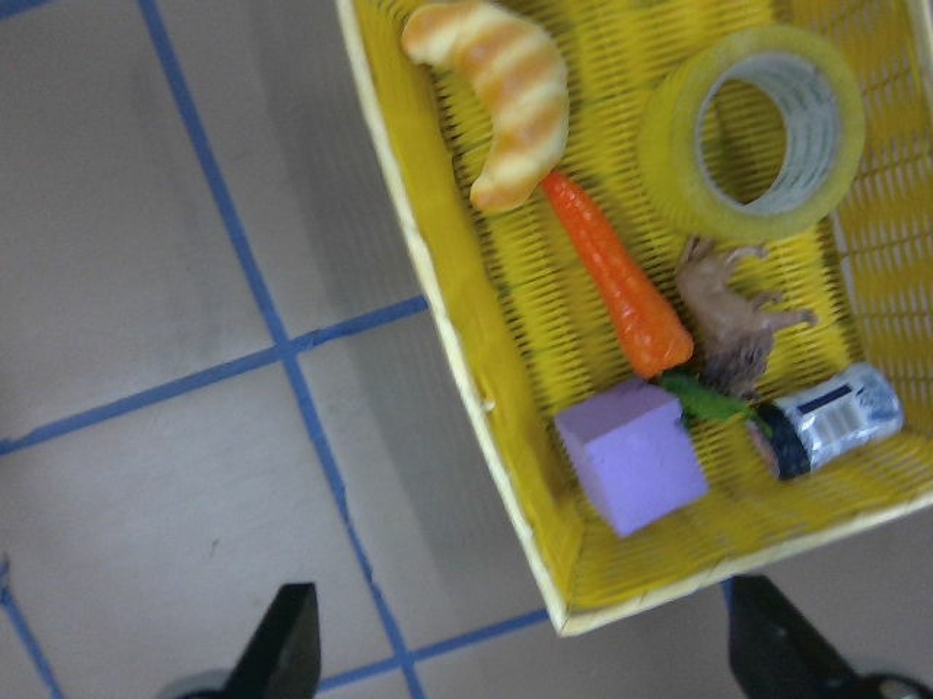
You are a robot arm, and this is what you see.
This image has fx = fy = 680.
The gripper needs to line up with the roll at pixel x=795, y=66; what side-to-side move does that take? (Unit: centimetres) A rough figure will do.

16 cm to the right

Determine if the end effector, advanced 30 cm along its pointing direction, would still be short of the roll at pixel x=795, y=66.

No

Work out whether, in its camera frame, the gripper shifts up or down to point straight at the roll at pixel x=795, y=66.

Up

